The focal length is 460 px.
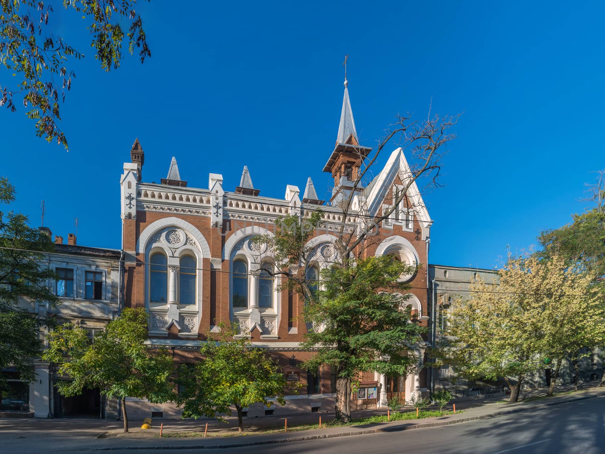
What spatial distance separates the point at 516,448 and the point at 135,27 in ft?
51.6

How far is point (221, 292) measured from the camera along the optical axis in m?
25.9

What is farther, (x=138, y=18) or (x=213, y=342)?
(x=213, y=342)

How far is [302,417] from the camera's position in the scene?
2444 centimetres

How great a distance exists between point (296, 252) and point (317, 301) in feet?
11.1

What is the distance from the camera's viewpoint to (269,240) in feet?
82.2

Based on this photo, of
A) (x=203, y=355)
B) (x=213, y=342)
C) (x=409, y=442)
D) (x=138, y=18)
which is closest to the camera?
(x=138, y=18)

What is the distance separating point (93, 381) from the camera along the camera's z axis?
59.0 ft

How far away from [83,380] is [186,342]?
6904mm

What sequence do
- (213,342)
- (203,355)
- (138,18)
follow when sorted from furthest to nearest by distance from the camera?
1. (203,355)
2. (213,342)
3. (138,18)

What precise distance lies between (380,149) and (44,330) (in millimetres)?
19352

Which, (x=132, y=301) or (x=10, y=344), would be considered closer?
(x=10, y=344)

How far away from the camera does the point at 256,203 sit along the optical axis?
27.5m

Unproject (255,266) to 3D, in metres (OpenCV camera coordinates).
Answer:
(-2.74, 2.29, 27.01)

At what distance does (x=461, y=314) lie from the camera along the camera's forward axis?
27645 mm

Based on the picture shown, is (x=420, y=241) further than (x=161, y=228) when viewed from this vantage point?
Yes

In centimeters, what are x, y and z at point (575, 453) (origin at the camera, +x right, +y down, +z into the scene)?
(806, 667, 1364)

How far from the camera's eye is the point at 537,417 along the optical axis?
21.0m

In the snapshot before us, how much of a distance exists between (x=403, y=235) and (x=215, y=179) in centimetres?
1315

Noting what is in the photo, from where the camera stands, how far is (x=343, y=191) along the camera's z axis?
123 ft

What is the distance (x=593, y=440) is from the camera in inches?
598

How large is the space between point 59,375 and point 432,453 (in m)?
18.5

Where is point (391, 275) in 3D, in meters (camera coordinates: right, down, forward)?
(4.32, 2.33, 22.38)
